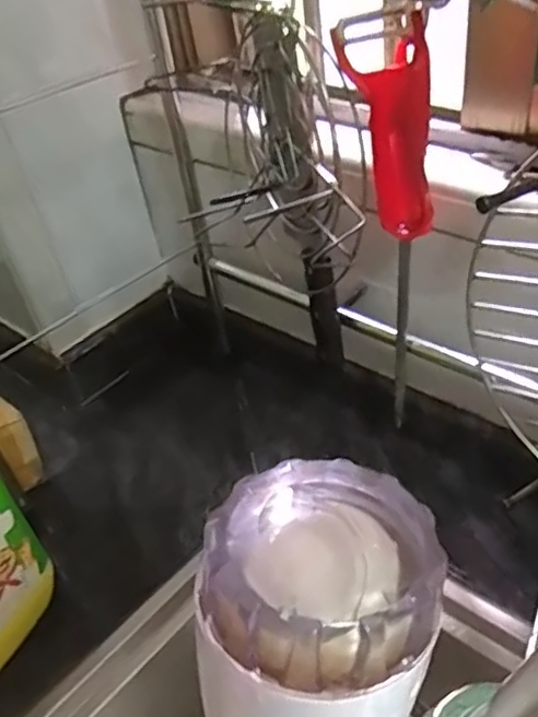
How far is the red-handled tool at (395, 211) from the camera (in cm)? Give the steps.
Edges: (339, 24), (403, 419)
Actual size parallel to the image plane ≈ 28.7 cm
Apparent size = √((403 - 339)² + (419 - 24)²) = 400 px
Focal length ≈ 670 px
Distance from the camera = focal length × actual size / apparent size = 670 × 28.7 / 400 = 48.1 cm
